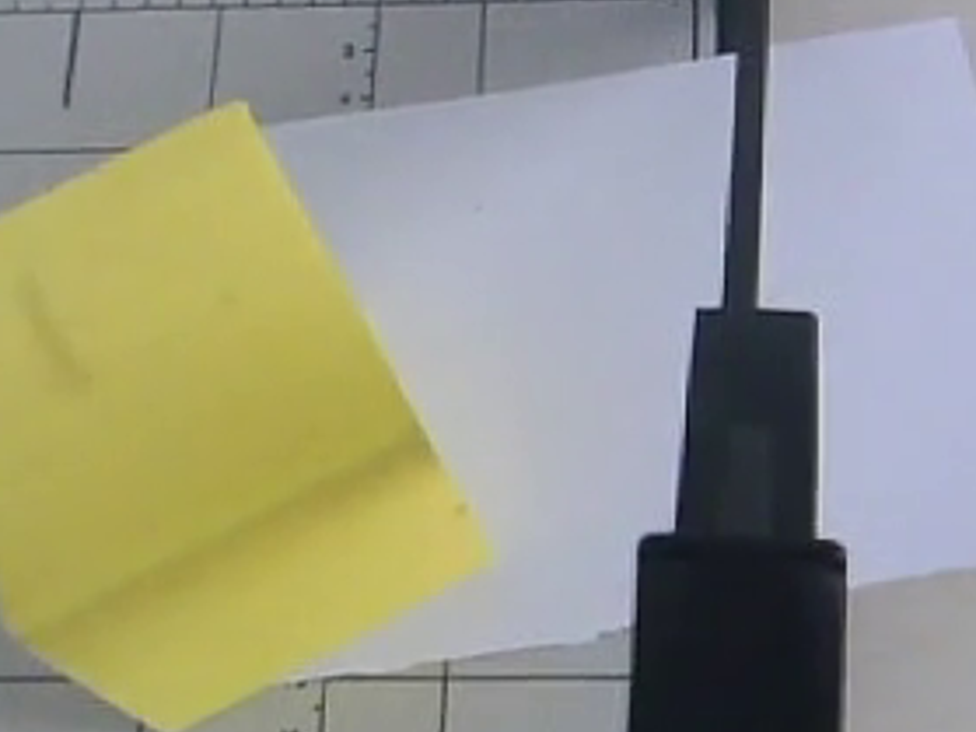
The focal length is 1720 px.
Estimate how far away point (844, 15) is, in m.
0.364
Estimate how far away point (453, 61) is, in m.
0.324
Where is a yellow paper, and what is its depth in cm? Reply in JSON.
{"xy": [201, 492], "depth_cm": 23.2}
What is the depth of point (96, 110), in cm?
32.7
